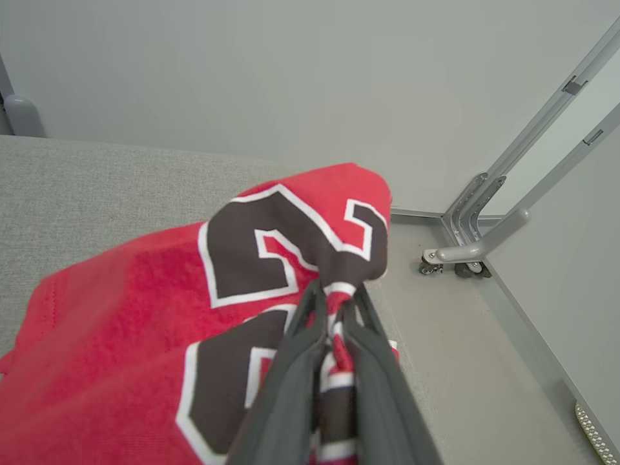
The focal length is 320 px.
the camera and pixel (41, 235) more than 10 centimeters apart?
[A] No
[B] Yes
[B] Yes
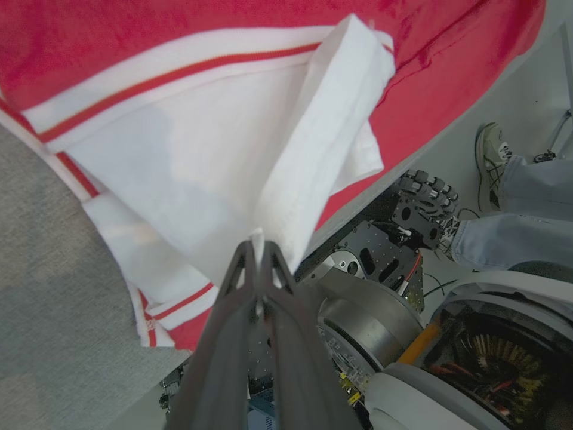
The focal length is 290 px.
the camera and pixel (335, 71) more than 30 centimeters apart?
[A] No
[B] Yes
[A] No
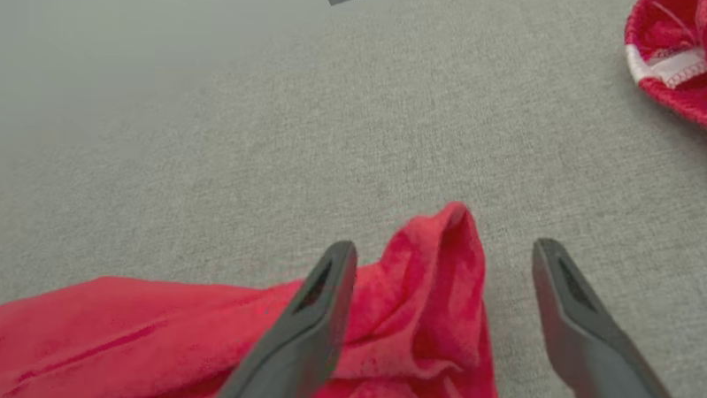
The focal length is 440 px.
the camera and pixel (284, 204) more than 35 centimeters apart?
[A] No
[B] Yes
[A] No
